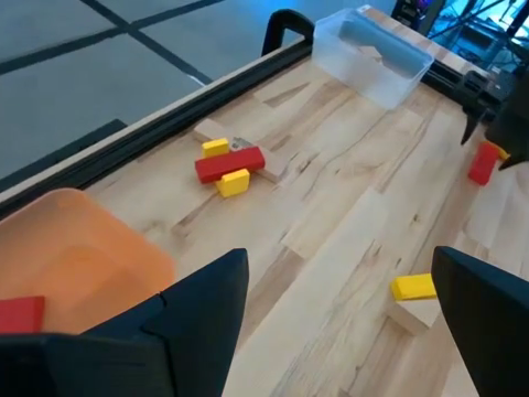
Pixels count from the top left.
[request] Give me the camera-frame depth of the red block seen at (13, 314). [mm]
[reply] 265 mm, roughly.
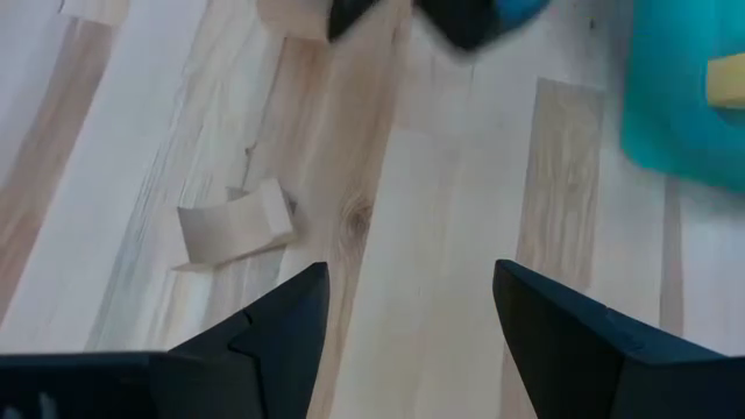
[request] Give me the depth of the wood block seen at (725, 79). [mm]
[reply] 246 mm, roughly.
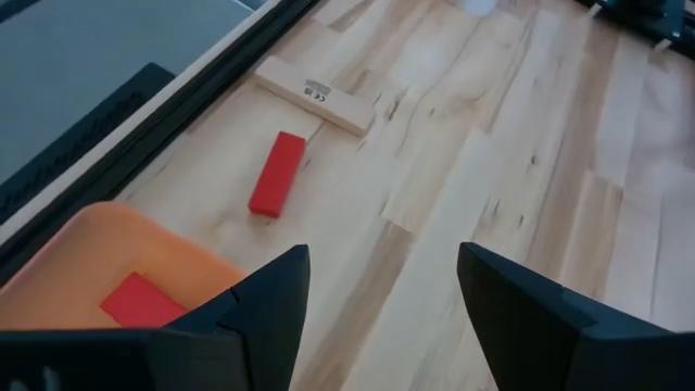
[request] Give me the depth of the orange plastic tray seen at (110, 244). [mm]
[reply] 233 mm, roughly.
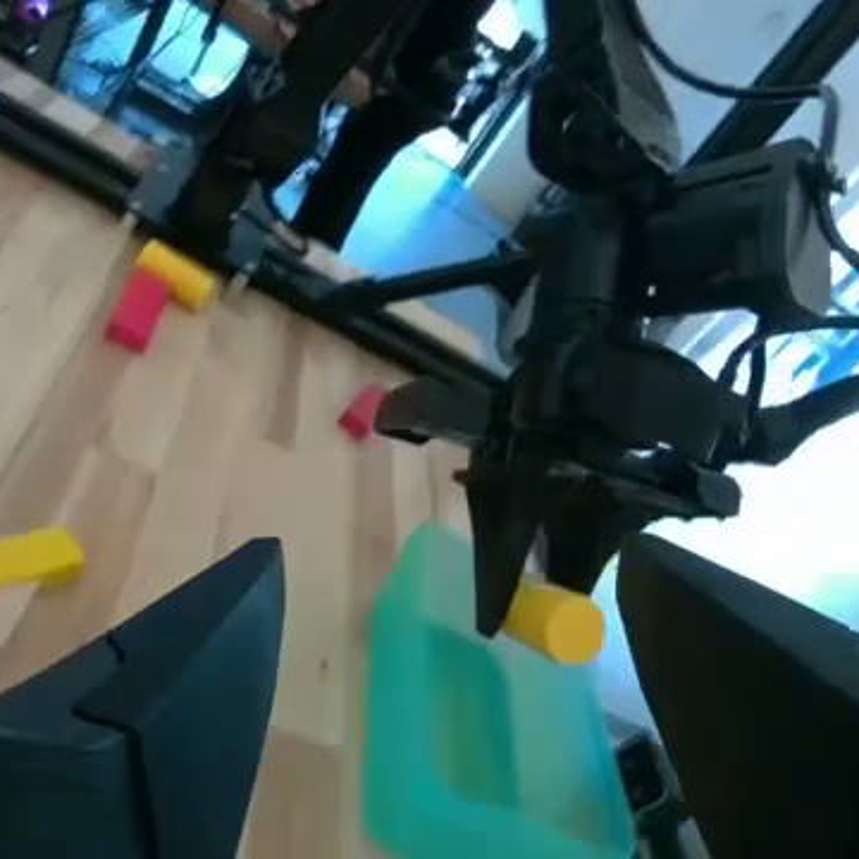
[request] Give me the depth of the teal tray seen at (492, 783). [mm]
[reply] 448 mm, roughly.
